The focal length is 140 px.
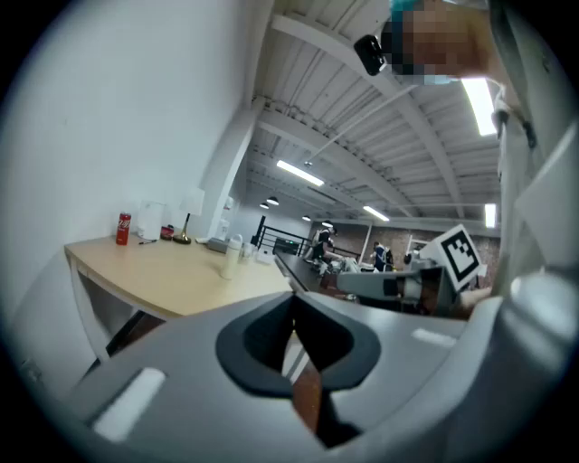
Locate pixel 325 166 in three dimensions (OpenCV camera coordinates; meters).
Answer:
(0.898, -1.522, 3.320)

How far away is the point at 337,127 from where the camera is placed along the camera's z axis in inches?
74.83

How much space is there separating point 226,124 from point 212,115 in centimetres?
49.5

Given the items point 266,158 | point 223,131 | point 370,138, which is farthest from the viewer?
point 266,158

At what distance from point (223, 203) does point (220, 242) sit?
1292mm

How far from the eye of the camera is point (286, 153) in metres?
3.23

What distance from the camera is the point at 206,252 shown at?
2.568ft

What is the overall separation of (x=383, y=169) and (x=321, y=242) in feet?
7.22

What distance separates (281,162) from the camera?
2.66 metres

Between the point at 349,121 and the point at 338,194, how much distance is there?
2843 mm

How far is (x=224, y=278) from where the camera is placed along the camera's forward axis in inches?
21.84

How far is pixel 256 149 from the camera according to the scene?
342.2 cm

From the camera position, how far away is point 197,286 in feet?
1.36

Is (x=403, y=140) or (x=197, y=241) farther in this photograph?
(x=403, y=140)

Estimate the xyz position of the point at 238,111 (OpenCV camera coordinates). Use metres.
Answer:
(-0.725, -1.586, 1.501)

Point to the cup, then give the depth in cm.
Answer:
(232, 258), 57.0 cm

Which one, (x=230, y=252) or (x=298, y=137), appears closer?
(x=230, y=252)

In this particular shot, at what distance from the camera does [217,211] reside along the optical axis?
172.4cm
